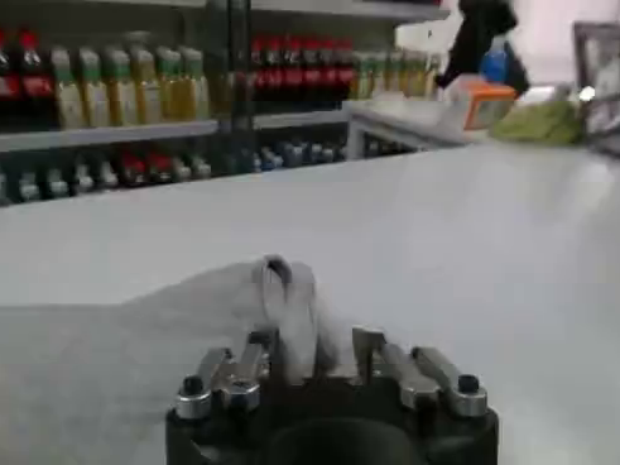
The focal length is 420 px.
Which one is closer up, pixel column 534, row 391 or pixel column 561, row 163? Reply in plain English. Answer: Pixel column 534, row 391 is in front.
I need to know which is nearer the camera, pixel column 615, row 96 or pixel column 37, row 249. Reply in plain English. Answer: The nearer one is pixel column 37, row 249.
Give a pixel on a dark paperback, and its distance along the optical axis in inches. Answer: I can't tell, because I don't see any dark paperback.
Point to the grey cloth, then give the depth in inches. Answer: column 78, row 380, 9 in
